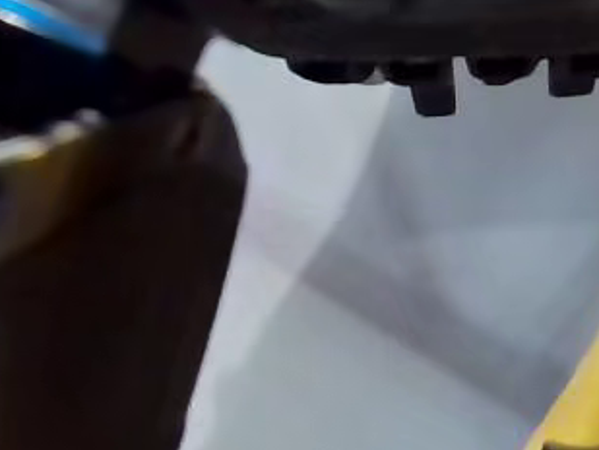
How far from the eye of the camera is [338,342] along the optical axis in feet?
2.855

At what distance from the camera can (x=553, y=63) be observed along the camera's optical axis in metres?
0.106

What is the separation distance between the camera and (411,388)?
2.787 ft

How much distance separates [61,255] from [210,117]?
0.023 meters

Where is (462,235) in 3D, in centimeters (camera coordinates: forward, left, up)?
(78.3, -22.4, -1.6)

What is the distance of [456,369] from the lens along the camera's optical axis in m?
0.823

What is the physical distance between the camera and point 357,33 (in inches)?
2.68

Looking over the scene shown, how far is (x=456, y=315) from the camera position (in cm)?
80.8

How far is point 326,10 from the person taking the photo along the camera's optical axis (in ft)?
0.209

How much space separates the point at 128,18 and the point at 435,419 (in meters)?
0.872

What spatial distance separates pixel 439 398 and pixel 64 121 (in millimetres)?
854

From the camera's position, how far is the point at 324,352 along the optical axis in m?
0.880

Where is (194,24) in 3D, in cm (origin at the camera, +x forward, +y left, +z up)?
(6.4, 1.1, 2.1)

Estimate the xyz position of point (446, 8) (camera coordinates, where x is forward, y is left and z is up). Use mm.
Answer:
(61, -16, 24)

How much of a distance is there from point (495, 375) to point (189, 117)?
82.9cm

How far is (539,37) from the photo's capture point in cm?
6.7

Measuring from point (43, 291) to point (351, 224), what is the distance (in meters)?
0.781
